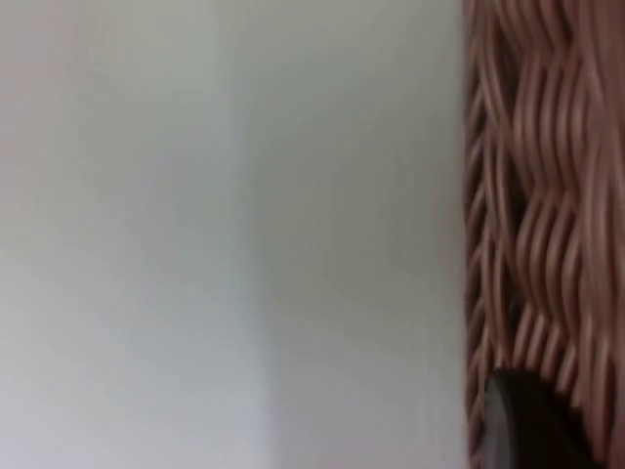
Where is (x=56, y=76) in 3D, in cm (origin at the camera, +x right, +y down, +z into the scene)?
(-6.2, -4.0, 14.4)

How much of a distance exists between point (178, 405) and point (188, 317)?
0.077 feet

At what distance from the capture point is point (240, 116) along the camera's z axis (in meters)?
0.154

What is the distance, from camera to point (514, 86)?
13.6cm

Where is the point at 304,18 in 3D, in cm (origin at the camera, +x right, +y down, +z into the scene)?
(-0.3, -5.9, 15.6)

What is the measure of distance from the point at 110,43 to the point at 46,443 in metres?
0.100

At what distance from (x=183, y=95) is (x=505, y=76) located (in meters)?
0.077

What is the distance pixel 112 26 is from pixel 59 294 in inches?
2.62

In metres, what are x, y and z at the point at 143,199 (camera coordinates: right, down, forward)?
(-0.043, -0.012, 0.151)

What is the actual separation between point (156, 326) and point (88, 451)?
0.036 meters

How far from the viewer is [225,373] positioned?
0.521ft

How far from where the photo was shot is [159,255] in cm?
15.3

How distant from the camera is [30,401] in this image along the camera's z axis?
0.489ft

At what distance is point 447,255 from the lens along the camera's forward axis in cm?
16.7

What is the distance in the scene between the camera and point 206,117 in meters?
0.153

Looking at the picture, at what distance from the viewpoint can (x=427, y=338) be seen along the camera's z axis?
0.169 metres

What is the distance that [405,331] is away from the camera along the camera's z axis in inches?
6.60

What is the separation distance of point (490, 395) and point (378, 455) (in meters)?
0.054
